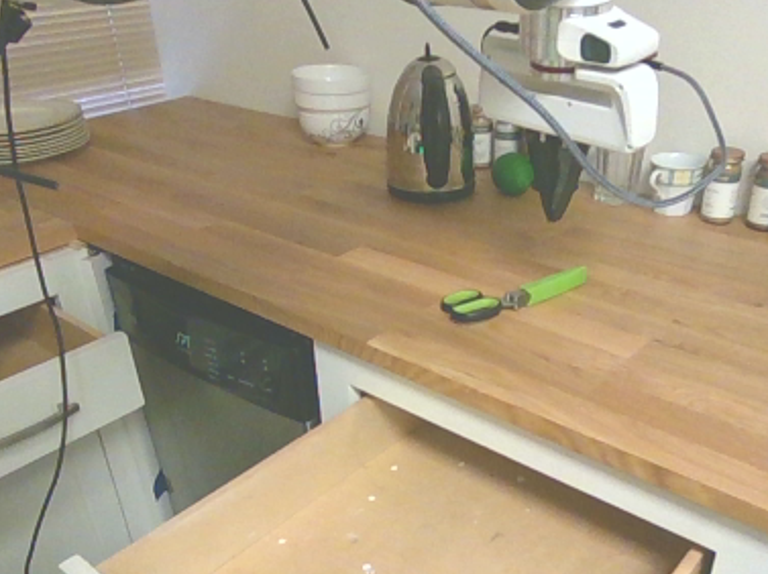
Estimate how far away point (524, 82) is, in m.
0.80
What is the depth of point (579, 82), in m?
0.75
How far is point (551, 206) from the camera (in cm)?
84.9
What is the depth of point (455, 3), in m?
0.69
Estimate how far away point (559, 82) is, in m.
0.77
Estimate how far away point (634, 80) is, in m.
0.70
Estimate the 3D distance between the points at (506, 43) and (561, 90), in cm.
8.1
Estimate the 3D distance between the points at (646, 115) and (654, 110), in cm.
1.3
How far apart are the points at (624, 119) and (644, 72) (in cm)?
4.2
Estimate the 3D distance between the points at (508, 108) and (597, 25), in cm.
14.2
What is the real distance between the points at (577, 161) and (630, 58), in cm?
13.3
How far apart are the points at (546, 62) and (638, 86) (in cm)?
9.3
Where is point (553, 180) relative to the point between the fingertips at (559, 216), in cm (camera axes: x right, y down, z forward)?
-1.2, -3.2, -3.0
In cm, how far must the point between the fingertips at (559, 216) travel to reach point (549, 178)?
4.7
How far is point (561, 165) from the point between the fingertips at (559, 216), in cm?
6.3
